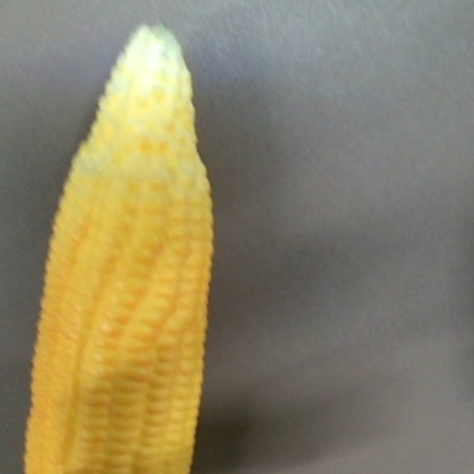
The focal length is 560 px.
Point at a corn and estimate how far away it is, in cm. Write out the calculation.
Position in the image: (119, 346)
Endpoints: (37, 337), (203, 353)
Size in pixels = √((203 − 37)² + (353 − 337)²) = 167 px
Actual size ≈ 4.6 cm
Distance from the camera = focal length × actual size / size in pixels = 560 × 4.6 / 167 = 15.4 cm
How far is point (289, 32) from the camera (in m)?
0.15
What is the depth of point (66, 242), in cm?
14.0
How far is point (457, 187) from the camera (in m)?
0.17
